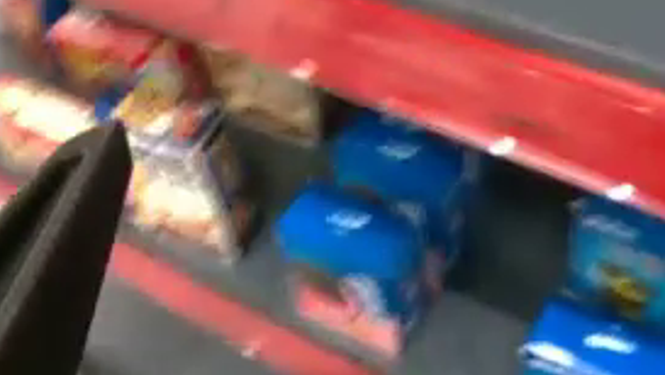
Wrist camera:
the depth at the spot at (x=269, y=254), in m? Return JSON.
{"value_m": 0.676}

Distance of the spot at (x=327, y=74) relative to the spot at (x=210, y=373), in m? Return JSON.
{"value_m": 0.811}

Range to the spot at (x=610, y=239), in m? Return JSON.
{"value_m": 0.565}

Is the spot at (x=317, y=127) farther from the camera than the spot at (x=573, y=96), or is it the other way around? Return JSON.
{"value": "spot at (x=317, y=127)"}

So is the spot at (x=327, y=74) further from the camera than 0.2 m, would you say? Return JSON.
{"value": true}

Nearer to camera: the spot at (x=283, y=40), or the spot at (x=210, y=373)? Return JSON.
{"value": "spot at (x=283, y=40)"}

